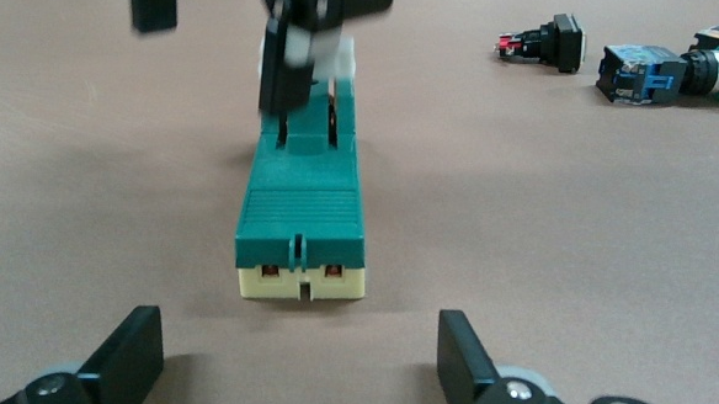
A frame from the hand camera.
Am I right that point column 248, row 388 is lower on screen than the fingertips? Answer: yes
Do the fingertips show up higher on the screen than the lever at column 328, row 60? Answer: no
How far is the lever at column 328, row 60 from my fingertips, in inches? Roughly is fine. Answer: roughly 4 inches
